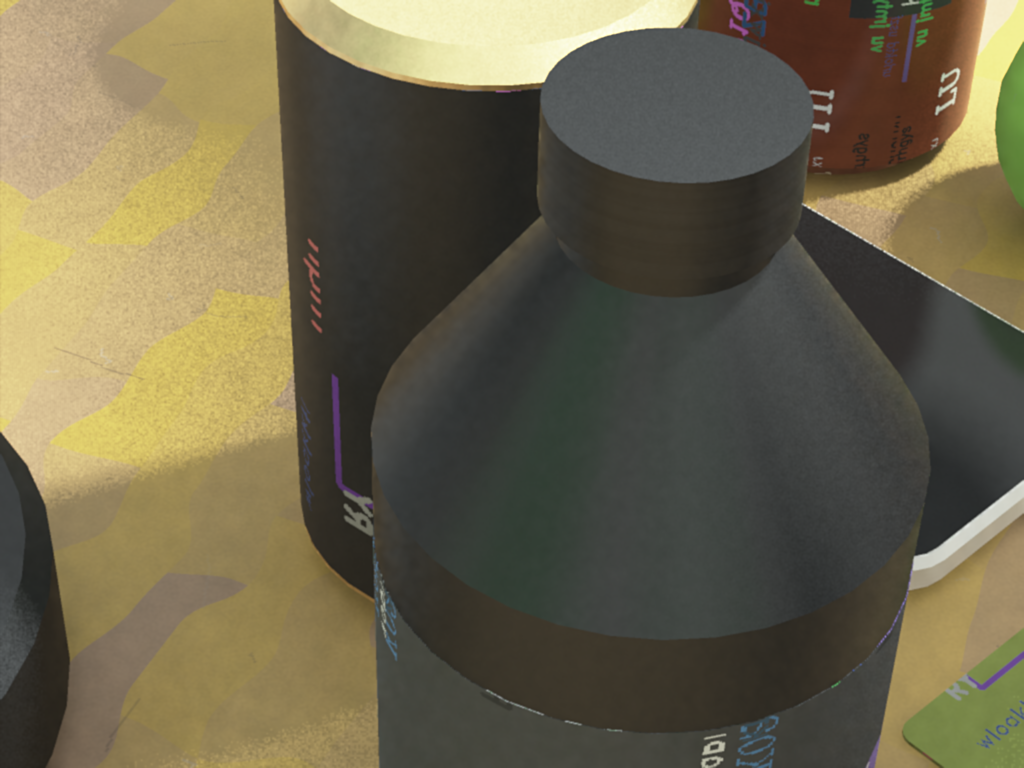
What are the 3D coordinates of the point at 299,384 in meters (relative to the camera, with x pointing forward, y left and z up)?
(0.403, 0.037, 0.000)

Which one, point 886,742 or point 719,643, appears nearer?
point 719,643

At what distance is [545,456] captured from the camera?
26.3 centimetres

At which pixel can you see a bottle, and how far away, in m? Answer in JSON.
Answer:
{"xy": [647, 453], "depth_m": 0.260}

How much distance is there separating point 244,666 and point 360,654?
2.0 cm

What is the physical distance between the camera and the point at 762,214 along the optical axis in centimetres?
25.1

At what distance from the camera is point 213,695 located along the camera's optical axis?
40.2 cm

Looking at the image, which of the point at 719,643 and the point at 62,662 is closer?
the point at 719,643

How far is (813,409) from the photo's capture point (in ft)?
0.871

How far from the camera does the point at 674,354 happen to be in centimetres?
25.8

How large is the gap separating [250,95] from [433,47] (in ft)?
0.689

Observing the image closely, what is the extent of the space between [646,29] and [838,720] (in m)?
0.087

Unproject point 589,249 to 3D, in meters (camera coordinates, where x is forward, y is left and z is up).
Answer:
(0.254, -0.008, 0.015)

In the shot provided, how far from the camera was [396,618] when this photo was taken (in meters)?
0.288

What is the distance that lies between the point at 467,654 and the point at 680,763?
0.093 ft

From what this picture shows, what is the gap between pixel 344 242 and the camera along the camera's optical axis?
1.194 feet

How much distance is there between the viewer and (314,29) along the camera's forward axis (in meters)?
0.344

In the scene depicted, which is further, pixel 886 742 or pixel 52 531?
pixel 52 531
